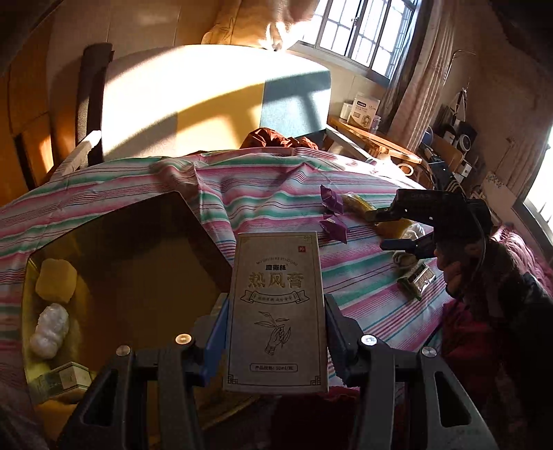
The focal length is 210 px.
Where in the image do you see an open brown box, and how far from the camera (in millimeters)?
(131, 277), 230 millimeters

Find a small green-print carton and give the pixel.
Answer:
(64, 379)

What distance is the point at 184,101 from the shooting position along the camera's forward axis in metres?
0.702

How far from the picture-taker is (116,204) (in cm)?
31.1

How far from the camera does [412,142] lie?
133.7cm

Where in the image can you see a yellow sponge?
(55, 279)

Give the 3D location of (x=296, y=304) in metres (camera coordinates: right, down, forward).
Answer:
(0.011, 0.033, 0.109)

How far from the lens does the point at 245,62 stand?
2.233 ft

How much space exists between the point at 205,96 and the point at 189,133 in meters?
0.183

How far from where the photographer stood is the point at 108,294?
0.667 feet

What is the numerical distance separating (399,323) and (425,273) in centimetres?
13.3

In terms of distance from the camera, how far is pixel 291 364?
0.091 m

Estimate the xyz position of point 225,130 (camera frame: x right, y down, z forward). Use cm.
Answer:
(-22.2, -50.4, 85.0)

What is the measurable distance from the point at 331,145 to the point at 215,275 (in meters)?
1.393

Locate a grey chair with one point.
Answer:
(207,100)

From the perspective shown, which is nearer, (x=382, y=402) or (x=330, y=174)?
(x=382, y=402)

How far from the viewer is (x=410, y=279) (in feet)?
1.001

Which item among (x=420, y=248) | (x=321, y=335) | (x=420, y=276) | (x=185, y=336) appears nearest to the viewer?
(x=185, y=336)

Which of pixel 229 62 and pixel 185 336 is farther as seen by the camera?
pixel 229 62

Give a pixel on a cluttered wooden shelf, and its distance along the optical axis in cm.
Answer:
[373, 138], 104.0 cm

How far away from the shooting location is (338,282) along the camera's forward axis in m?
0.294

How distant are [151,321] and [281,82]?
1.035 meters
